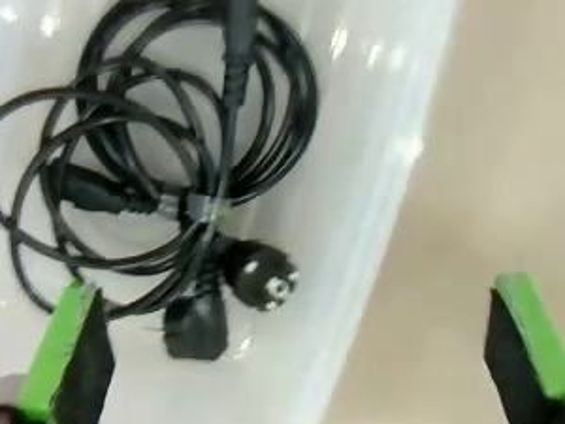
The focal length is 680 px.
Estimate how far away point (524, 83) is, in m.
0.420
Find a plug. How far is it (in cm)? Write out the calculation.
Position in the image: (257, 270)
Opposite edges: (228, 244), (286, 301)
Span in pixels = sqrt((286 - 228)**2 + (301 - 244)**2) = 81 px
True span ~ 4.5 cm
Distance from the camera = focal length * true span / span in pixels = 680 * 4.5 / 81 = 37.8 cm
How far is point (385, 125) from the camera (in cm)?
30.7
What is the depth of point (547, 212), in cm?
43.4
